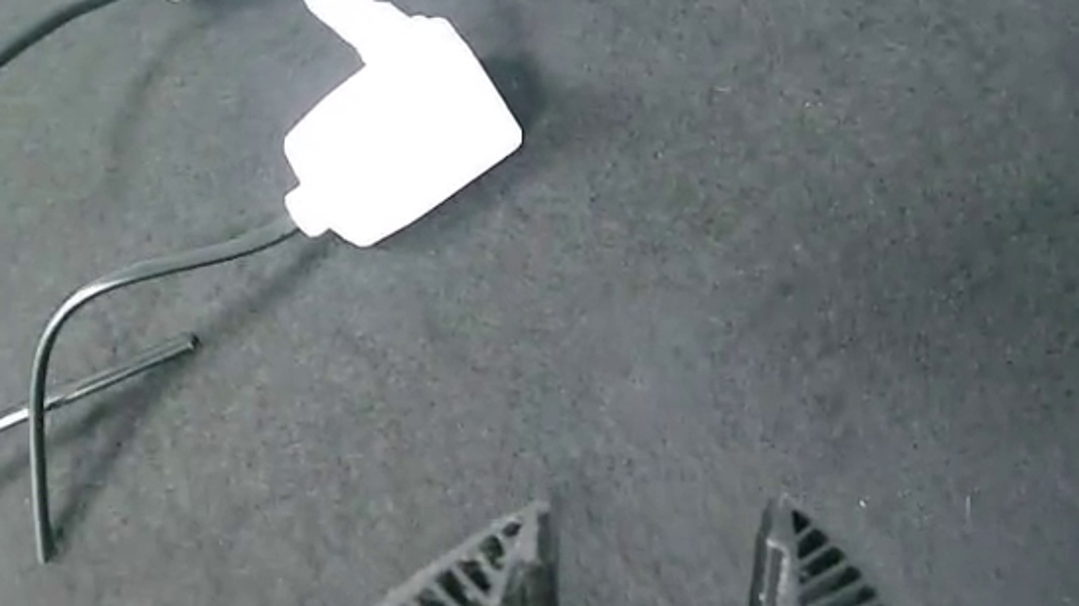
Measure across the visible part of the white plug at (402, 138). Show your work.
Real span: about 4.8 cm
Endpoints: (391, 233), (418, 16)
Span in pixels = sqrt((418 - 391)^2 + (233 - 16)^2) = 219 px
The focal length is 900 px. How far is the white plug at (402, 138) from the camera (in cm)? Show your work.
Distance = focal length * real span / span in pixels = 900 * 4.8 / 219 = 19.7 cm
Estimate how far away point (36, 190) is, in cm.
24.9
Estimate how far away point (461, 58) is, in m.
0.197
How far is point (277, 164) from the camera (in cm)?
22.7
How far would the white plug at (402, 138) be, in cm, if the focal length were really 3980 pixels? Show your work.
Distance = focal length * real span / span in pixels = 3980 * 4.8 / 219 = 87.2 cm
